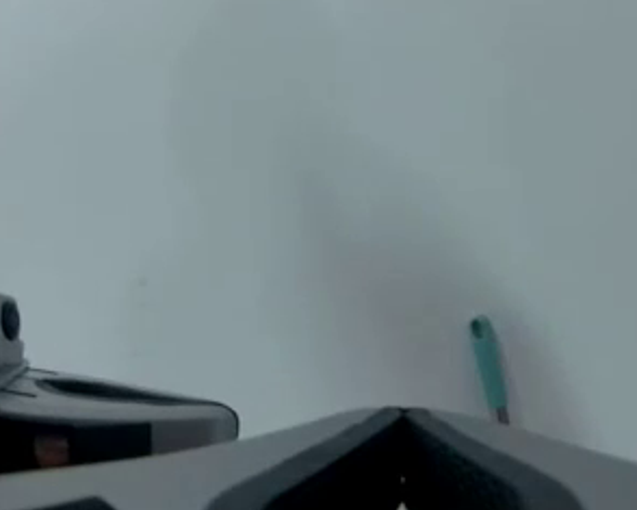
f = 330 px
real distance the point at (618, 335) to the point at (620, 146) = 8.8 in
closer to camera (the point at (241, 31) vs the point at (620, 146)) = The point at (620, 146)
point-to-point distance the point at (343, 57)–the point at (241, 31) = 5.5 in
